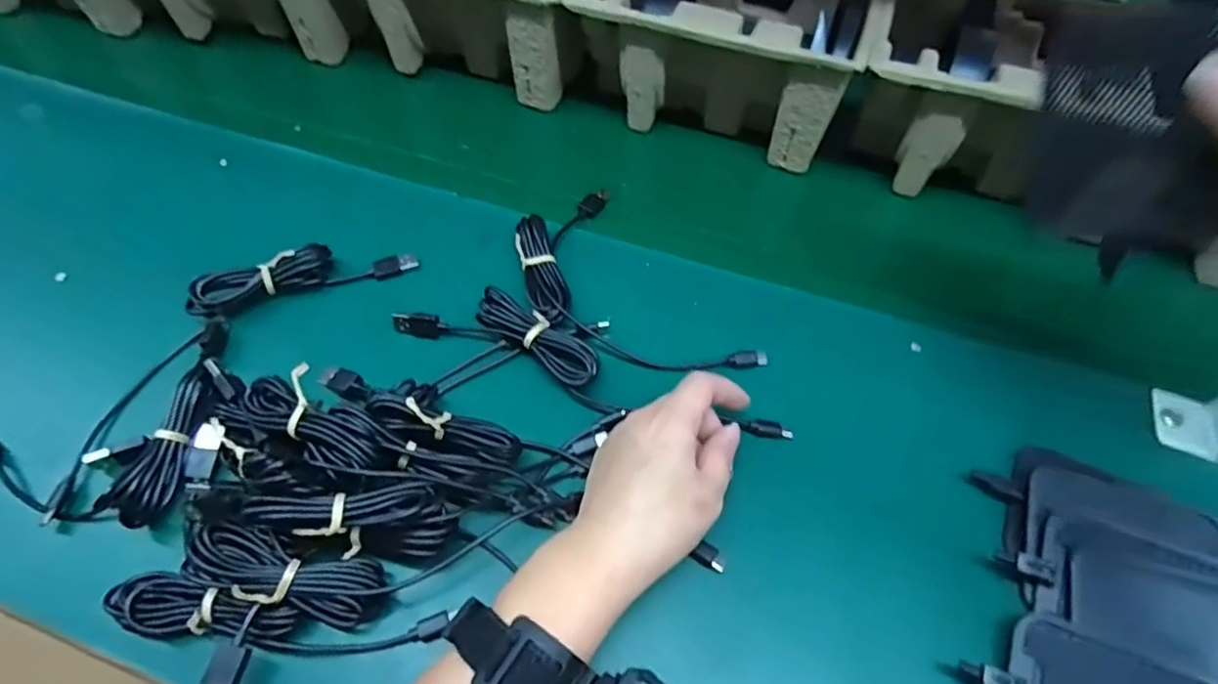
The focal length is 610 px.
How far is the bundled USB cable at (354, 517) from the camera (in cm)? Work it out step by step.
Opposite edges: (238, 511), (459, 521)
True span: about 11.0 cm
Span in the image = sqrt((459 - 238)^2 + (521 - 511)^2) = 221 px
Depth = focal length * true span / span in the image = 610 * 11.0 / 221 = 30.4 cm
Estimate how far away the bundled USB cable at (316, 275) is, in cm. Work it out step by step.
Opposite edges: (186, 312), (414, 255)
True span: about 15.9 cm
Span in the image = sqrt((414 - 186)^2 + (312 - 255)^2) = 235 px
Depth = focal length * true span / span in the image = 610 * 15.9 / 235 = 41.3 cm
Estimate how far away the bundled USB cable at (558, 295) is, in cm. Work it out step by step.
Opposite edges: (517, 224), (766, 363)
True span: about 19.4 cm
Span in the image = sqrt((766 - 517)^2 + (363 - 224)^2) = 285 px
Depth = focal length * true span / span in the image = 610 * 19.4 / 285 = 41.5 cm
